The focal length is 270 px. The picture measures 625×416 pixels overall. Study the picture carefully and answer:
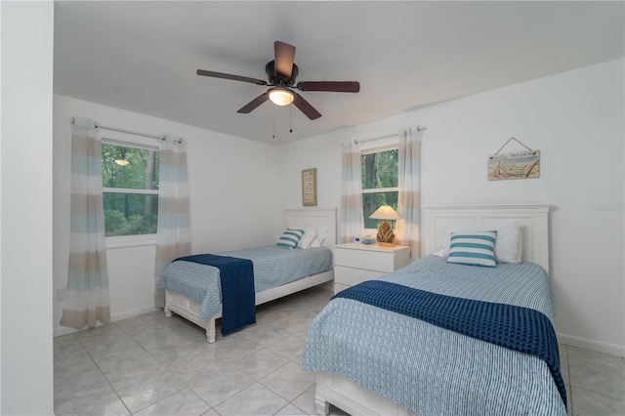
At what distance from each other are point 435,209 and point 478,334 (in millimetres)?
2126

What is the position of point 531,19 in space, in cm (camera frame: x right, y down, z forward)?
(141, -122, 172)

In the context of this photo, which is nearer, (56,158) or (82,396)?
(82,396)

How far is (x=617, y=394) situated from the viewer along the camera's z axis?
1.76 metres

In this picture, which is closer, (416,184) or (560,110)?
(560,110)

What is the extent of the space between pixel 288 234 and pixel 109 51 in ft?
9.17

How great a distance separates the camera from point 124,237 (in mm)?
3164

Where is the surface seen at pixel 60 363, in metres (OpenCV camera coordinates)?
(-2.06, 1.27, 2.17)

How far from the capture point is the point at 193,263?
2.88m

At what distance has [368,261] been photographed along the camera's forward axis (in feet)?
10.1

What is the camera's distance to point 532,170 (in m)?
2.56

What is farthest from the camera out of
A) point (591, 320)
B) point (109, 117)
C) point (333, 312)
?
point (109, 117)

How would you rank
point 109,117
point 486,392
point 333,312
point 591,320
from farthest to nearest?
point 109,117 > point 591,320 > point 333,312 > point 486,392

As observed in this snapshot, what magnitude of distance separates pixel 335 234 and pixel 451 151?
75.0 inches

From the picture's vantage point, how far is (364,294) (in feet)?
5.08

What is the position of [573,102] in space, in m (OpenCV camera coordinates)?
(2.34, -0.95, 2.38)

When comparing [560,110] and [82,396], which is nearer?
[82,396]

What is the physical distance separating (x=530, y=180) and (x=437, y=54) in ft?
5.07

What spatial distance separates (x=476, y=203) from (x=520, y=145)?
67cm

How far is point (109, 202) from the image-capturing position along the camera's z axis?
3.11 m

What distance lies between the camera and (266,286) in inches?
118

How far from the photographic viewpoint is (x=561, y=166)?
2.44 m

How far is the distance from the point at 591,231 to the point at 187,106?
417 centimetres
